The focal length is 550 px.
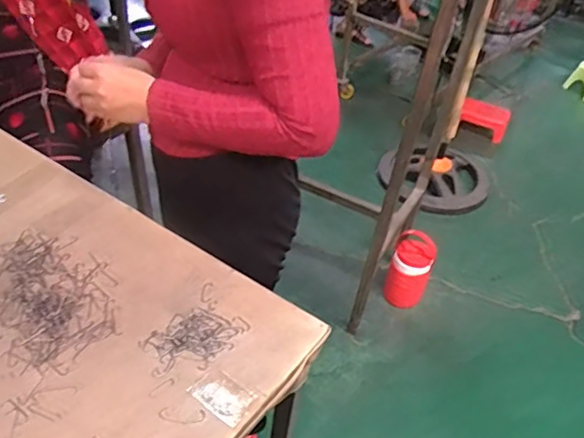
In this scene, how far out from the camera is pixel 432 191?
2.443 m

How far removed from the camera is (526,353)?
178.3 cm

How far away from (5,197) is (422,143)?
4.292 ft

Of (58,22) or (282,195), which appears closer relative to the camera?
(282,195)

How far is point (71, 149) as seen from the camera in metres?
1.112

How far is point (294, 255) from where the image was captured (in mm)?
2036

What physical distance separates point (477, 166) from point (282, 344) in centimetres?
225.8

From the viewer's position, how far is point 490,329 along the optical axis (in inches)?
71.76

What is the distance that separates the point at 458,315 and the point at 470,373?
0.233 meters

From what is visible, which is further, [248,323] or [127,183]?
[127,183]

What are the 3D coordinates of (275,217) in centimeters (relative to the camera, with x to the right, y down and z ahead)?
(-2.8, -0.1, 90.5)

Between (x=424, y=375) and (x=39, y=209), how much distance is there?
121.1 cm

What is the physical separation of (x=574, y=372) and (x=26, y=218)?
5.500ft

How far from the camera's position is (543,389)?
5.478 feet

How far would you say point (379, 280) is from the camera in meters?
1.865

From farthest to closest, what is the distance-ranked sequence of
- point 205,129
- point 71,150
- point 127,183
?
point 127,183
point 71,150
point 205,129

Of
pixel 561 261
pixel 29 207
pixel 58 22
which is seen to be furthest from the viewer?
pixel 561 261

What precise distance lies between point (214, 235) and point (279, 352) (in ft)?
0.778

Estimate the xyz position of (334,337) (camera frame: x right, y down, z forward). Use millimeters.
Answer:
(136, 384, 1755)

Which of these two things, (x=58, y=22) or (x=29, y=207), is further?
(x=58, y=22)

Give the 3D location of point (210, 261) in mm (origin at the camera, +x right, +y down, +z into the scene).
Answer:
(-114, 61, 772)

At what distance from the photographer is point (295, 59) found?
0.637 meters

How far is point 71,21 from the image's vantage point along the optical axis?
4.247 ft
